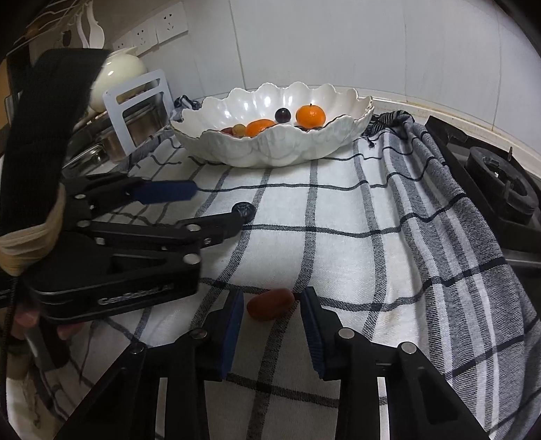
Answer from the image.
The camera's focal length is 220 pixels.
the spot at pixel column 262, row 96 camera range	37.0 cm
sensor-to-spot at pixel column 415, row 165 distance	21.0 cm
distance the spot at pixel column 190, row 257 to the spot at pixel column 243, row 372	7.5 cm
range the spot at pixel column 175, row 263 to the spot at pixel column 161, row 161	31.6 cm
